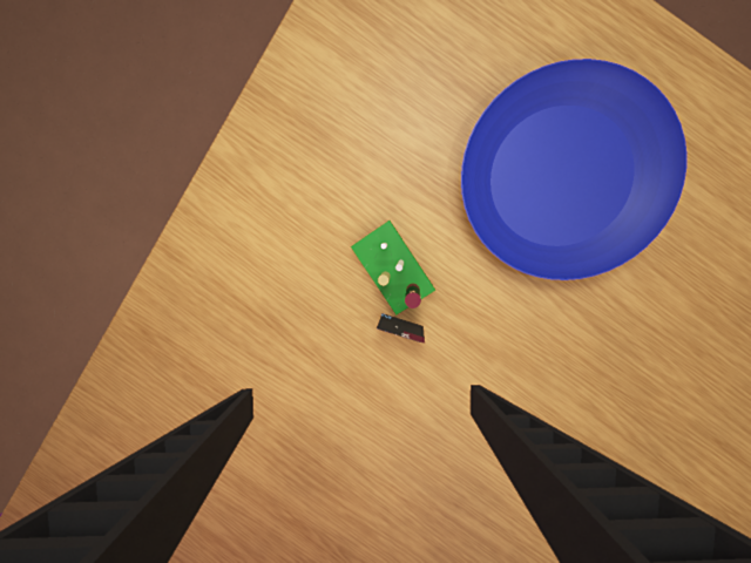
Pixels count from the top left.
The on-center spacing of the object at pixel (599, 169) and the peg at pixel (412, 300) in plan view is 16.0 centimeters.
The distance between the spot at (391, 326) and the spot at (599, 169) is 22.3 centimeters.
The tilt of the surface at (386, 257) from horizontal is 0°.
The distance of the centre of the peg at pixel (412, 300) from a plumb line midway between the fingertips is 2.3 centimeters.
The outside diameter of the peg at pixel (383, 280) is 0.9 centimeters.
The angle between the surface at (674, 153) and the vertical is 51°.
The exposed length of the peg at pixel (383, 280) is 2.4 centimeters.
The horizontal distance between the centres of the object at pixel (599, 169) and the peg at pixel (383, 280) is 17.5 centimeters.
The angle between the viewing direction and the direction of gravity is 10°.
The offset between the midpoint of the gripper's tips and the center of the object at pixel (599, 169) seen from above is 18.3 centimeters.
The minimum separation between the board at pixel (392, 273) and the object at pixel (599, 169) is 5.7 centimeters.
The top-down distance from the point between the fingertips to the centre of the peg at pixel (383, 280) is 2.5 centimeters.
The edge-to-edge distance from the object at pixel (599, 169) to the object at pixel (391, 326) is 9.2 centimeters.
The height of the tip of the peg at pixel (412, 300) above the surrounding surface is 4.9 centimeters.
